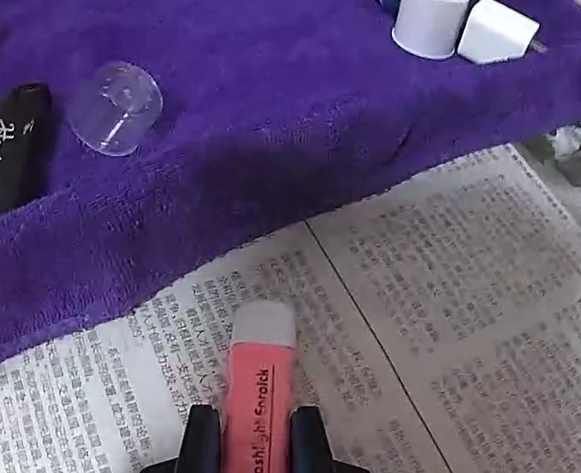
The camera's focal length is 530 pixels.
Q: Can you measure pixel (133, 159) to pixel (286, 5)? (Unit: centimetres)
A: Approx. 11.9 cm
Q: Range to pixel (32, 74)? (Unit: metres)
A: Approx. 0.190 m
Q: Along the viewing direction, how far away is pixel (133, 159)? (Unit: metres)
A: Approx. 0.166 m
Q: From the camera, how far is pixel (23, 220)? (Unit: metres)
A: Approx. 0.109 m
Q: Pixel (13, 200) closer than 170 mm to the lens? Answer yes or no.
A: Yes
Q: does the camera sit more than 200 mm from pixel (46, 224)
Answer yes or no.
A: No
